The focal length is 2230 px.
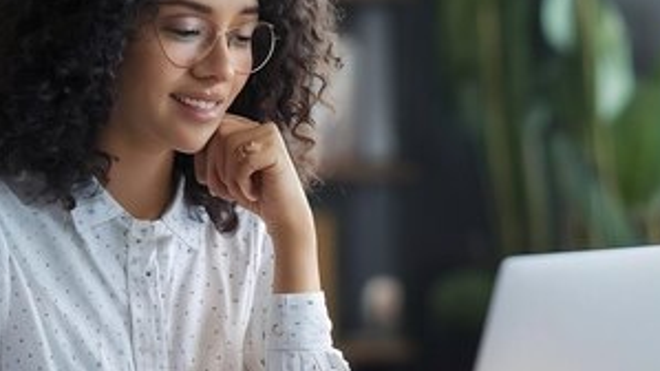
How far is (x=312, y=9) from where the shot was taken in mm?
2365

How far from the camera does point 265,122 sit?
7.68 ft

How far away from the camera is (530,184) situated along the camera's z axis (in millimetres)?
4737

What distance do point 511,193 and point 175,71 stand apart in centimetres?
267

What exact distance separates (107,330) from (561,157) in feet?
7.94

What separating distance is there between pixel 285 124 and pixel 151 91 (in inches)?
9.1

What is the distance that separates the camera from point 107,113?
2.24 metres

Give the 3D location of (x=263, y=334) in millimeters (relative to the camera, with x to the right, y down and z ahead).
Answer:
(-68, 153, 2281)

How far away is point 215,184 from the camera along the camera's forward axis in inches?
88.1

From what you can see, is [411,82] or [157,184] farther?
[411,82]

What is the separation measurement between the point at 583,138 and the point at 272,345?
93.7 inches

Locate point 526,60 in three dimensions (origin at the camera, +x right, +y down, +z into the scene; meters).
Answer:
(0.41, -0.26, 4.70)

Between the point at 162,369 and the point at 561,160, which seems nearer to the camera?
the point at 162,369

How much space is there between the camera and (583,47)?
444 centimetres

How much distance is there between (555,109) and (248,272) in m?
2.40

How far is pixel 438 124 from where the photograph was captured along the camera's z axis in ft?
16.8

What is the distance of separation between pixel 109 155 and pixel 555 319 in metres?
0.71

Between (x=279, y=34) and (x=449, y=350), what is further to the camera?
(x=449, y=350)

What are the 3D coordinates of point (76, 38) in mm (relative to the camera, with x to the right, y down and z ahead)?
(-252, -146, 2204)

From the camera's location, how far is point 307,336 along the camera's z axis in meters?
2.17

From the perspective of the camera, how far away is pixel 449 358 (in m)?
5.11
